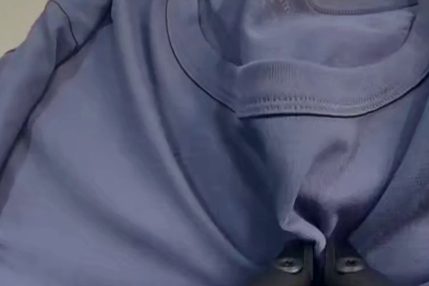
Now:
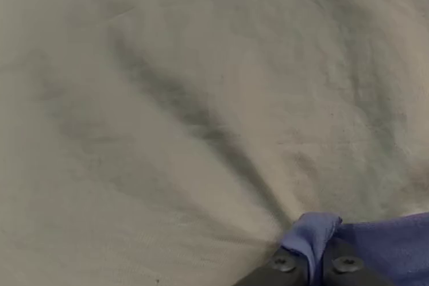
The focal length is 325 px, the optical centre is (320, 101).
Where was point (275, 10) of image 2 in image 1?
out of view
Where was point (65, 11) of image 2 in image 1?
out of view
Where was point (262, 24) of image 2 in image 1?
out of view
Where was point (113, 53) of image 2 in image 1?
out of view
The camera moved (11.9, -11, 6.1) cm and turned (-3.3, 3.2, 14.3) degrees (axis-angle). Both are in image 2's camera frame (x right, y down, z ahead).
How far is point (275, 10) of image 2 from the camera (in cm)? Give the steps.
In image 1: out of view, so can't triangulate
Estimated depth ≈ 15.6 cm
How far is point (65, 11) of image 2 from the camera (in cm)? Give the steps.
In image 1: out of view, so can't triangulate
Estimated depth ≈ 18.9 cm
